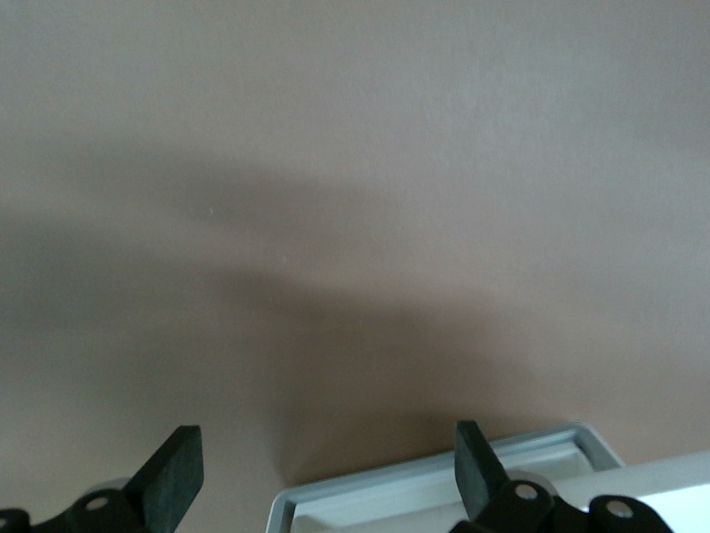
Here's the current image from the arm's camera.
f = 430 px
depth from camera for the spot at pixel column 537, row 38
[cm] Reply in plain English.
Relative to the camera, the spot at pixel column 537, row 38 sits at a depth of 27.8 centimetres.
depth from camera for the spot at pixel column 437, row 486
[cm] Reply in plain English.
Relative to the camera, the spot at pixel column 437, row 486 sits at a depth of 36.5 centimetres.
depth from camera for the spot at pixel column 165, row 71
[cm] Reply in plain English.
Relative to the camera, the spot at pixel column 165, row 71 sits at a depth of 28.6 centimetres.
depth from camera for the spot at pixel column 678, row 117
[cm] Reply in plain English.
Relative to the camera, the spot at pixel column 678, row 117 sits at a depth of 29.2 centimetres.
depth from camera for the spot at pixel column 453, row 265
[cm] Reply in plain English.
Relative to the camera, the spot at pixel column 453, row 265 sits at a depth of 32.7 centimetres.
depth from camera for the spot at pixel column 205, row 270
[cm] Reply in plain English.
Relative to the camera, the spot at pixel column 205, row 270 sits at a depth of 33.0 centimetres.
